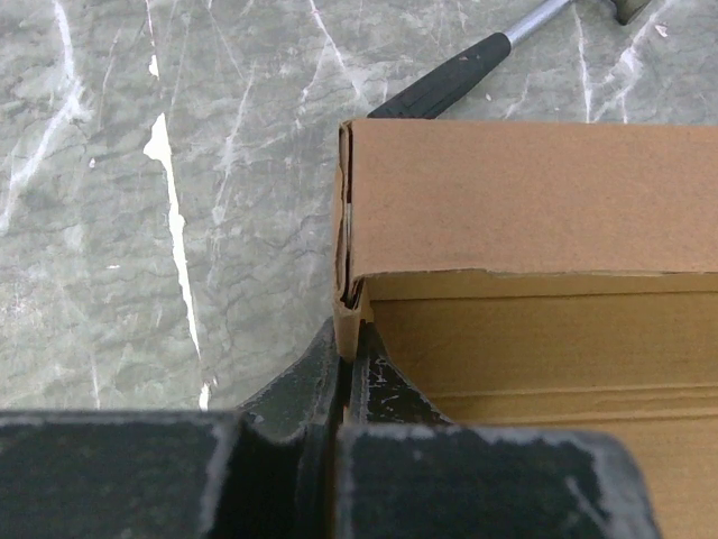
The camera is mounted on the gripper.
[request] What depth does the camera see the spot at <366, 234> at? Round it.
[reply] 11 centimeters
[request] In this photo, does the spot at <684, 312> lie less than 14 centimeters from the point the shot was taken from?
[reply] no
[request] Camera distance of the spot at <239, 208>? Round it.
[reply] 20 centimeters
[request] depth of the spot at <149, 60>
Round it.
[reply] 21 centimeters
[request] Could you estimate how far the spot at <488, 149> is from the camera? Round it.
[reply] 12 centimeters
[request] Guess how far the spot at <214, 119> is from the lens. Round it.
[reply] 21 centimeters
